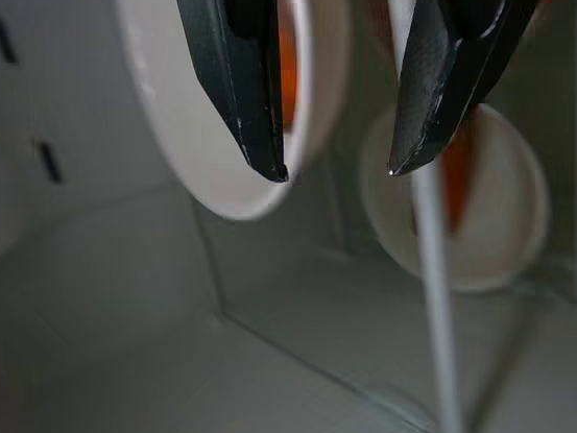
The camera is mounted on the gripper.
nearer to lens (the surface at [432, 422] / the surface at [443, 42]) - the surface at [443, 42]
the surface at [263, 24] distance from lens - 0.068 metres
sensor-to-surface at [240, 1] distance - 0.063 metres
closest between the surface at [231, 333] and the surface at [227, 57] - the surface at [227, 57]
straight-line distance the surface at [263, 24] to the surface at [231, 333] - 0.328 metres
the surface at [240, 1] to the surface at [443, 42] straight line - 0.034 metres
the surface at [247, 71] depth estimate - 0.071 metres
